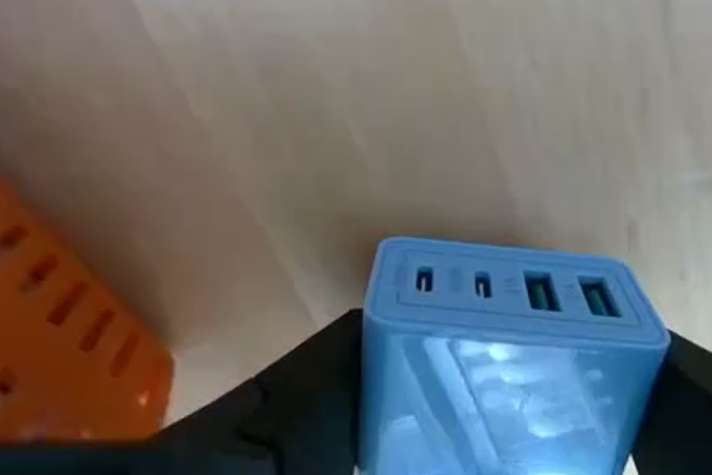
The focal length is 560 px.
Prompt: The distance from the gripper fingertips to the pale blue charger block is what (cm)? Return JSON.
Response: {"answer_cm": 3.0}

